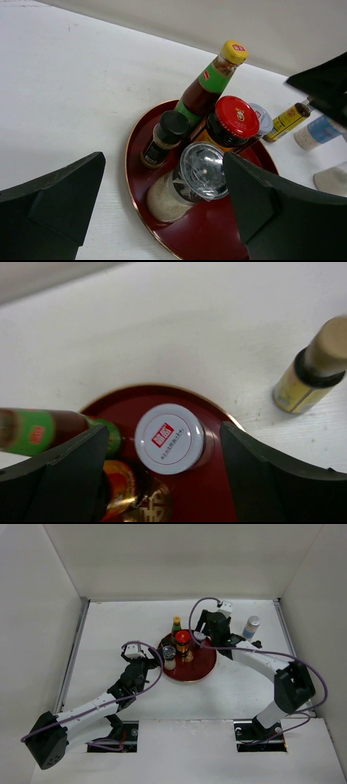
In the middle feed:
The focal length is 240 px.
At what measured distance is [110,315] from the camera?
0.39m

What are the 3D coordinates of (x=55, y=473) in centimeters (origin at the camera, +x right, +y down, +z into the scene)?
(-4.2, 2.9, 8.2)

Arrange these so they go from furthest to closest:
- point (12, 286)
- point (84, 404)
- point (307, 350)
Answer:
point (12, 286) > point (84, 404) > point (307, 350)

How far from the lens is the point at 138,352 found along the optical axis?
1.167ft

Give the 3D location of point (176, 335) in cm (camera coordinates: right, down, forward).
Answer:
(0.4, -8.2, 34.5)

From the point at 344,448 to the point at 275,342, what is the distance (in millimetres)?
146

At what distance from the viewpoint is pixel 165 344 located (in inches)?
13.64

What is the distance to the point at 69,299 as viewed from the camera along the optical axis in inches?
16.73

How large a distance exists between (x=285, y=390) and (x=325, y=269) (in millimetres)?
201

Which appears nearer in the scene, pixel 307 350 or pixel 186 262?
pixel 307 350

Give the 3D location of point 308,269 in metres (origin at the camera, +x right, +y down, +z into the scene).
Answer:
(0.181, -0.164, 0.316)

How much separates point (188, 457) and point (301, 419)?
0.512ft

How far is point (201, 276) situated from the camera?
1.181ft

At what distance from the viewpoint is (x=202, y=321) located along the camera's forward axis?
1.116 feet

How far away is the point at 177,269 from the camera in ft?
1.23

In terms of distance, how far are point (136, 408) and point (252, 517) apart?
0.25m

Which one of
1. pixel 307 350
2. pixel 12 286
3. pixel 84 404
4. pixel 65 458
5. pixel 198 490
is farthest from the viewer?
pixel 12 286

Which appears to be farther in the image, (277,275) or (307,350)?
(277,275)

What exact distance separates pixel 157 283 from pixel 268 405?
0.841ft

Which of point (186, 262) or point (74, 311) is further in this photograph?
point (74, 311)

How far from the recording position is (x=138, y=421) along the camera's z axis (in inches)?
12.70

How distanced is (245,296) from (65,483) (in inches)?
12.93

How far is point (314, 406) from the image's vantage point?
0.890 ft
